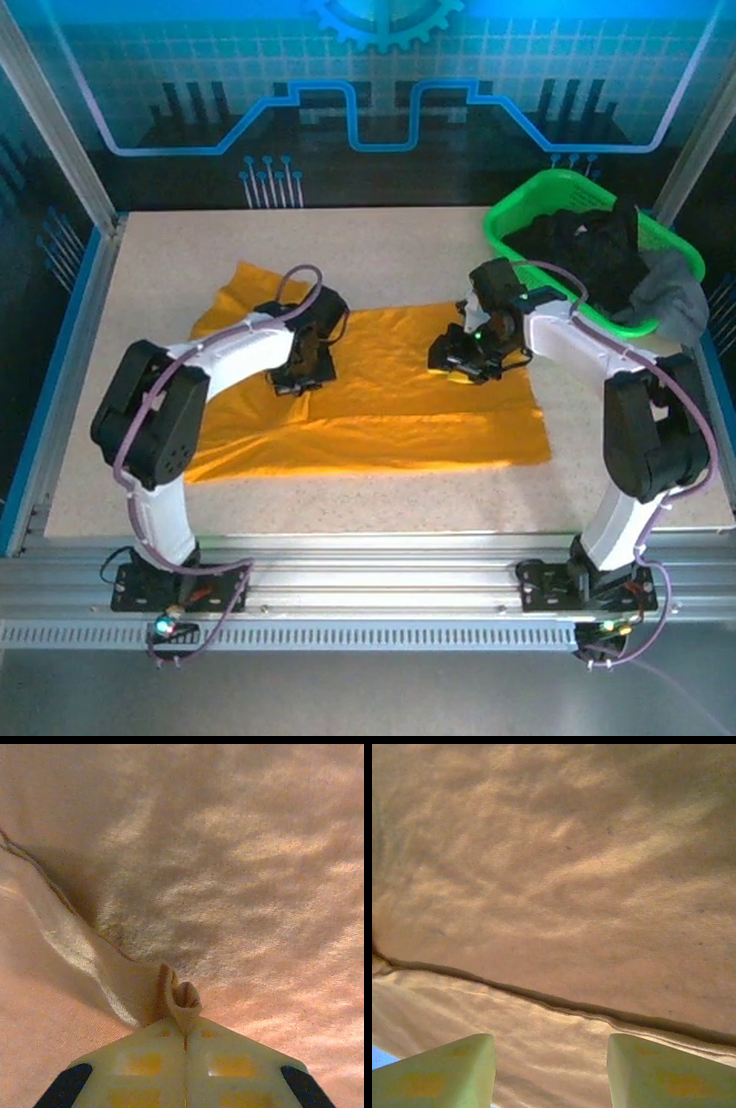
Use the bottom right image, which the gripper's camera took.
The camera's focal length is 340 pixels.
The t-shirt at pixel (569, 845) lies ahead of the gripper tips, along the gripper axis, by 8.9 cm.
